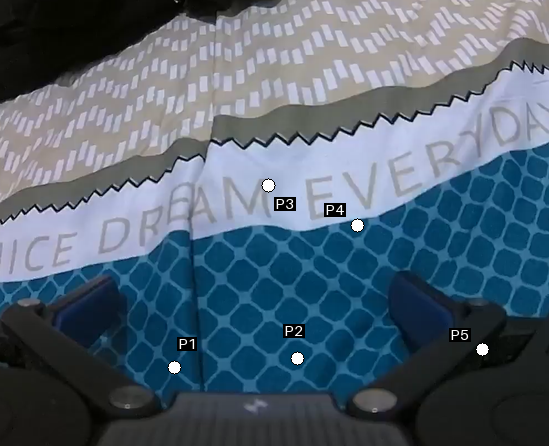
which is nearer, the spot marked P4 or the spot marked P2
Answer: spot marked P2
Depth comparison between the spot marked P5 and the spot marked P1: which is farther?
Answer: spot marked P1
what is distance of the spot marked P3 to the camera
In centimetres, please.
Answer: 17.8
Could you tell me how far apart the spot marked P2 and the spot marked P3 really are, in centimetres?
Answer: 7.6
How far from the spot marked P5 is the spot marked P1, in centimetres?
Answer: 10.2
